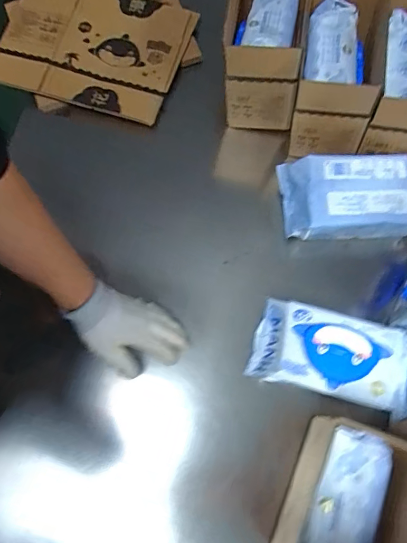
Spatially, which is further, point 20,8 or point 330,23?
point 20,8

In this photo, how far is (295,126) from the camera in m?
0.584

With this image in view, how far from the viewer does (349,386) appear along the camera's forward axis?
497mm

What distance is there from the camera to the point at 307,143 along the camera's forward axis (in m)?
0.614

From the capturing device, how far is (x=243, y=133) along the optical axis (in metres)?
0.679

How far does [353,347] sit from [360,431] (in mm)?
103

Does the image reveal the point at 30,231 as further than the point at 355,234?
No

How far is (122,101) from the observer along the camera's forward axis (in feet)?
2.111

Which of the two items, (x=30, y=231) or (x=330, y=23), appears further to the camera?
(x=330, y=23)

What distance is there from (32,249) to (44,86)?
33.9 cm

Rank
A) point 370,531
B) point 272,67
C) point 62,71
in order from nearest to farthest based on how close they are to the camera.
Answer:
point 370,531
point 272,67
point 62,71

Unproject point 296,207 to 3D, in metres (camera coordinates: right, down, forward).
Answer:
(0.136, -0.091, 0.588)

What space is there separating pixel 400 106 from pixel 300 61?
13.5 cm

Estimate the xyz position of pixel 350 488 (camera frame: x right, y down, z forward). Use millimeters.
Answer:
(161, 238, 422)

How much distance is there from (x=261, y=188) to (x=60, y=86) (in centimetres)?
38.4

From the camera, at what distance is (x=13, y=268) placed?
446mm

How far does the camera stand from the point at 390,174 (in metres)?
0.564

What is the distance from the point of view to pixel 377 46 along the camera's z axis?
2.078ft

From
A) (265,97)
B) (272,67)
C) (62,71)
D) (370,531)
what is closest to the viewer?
(370,531)

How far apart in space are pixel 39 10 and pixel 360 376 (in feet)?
2.540

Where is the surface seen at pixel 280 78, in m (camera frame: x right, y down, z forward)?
(0.102, -0.252, 0.545)

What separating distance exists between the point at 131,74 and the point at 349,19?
12.92 inches

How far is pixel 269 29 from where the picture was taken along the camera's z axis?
0.570 m
